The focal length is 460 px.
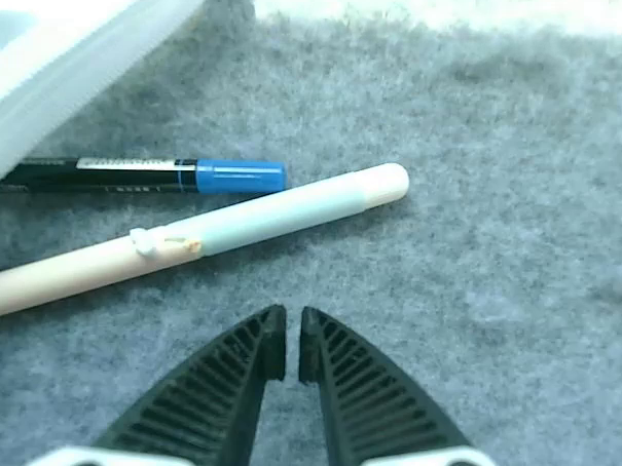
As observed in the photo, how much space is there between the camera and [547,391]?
133 mm

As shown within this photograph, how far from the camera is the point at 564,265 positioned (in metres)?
0.138

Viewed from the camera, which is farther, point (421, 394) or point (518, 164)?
point (518, 164)

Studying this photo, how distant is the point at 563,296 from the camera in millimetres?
137

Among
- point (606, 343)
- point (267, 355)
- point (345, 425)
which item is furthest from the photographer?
point (606, 343)

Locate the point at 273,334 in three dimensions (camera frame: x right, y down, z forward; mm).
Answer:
(-9, 25, 113)

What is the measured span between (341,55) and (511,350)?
4.12 inches

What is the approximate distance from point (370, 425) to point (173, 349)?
0.073m

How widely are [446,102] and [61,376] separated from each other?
0.469 ft

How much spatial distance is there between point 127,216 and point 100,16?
55mm

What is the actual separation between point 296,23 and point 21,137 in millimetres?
88

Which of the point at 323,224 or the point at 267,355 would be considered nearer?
the point at 267,355

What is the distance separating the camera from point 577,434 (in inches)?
5.17

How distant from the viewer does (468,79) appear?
14.8cm

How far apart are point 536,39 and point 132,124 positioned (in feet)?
0.433

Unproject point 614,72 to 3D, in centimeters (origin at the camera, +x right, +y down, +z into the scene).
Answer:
(9.7, -5.2, 14.7)

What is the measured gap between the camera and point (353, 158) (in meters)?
0.145

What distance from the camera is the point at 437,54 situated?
0.149 m

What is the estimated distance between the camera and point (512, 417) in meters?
0.132

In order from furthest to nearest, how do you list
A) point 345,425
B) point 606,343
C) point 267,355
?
1. point 606,343
2. point 267,355
3. point 345,425

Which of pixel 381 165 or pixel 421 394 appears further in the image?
pixel 381 165

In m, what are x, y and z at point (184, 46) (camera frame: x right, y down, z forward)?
(-0.041, -0.060, 0.150)

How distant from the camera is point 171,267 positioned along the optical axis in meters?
0.140
